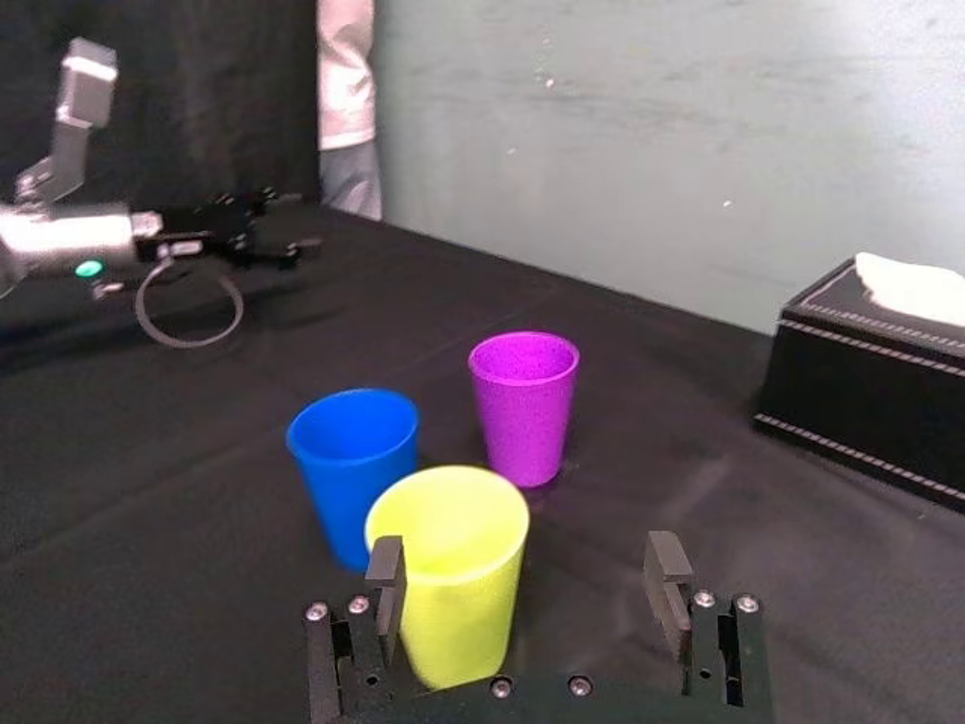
Prompt: Hey, how wide's the purple cup @ (514, 362)? Reply in plain English.
Response: The width across the purple cup @ (514, 362) works out to 5.4 centimeters.

Prompt: Tell me: the yellow-green cup @ (460, 516) or the purple cup @ (514, 362), which is nearer the camera? Reply in plain English.
Response: Out of the yellow-green cup @ (460, 516) and the purple cup @ (514, 362), closest to the camera is the yellow-green cup.

Prompt: Looking at this picture, how long is the purple cup @ (514, 362)? Reply in plain English.
Response: The physical length of the purple cup @ (514, 362) comes to roughly 9.9 centimeters.

